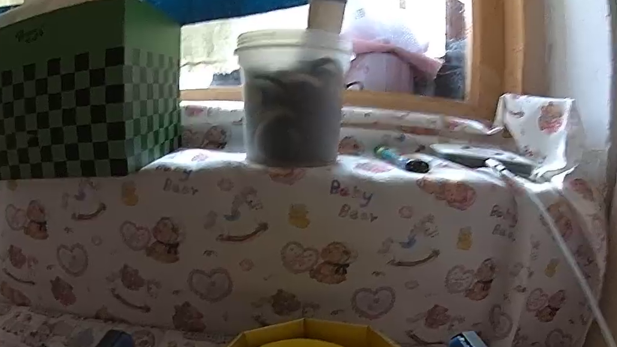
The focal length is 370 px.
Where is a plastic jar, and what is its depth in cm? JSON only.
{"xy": [293, 70], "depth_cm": 25.0}
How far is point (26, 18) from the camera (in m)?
0.192
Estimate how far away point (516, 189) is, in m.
0.250
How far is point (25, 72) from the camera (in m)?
0.208
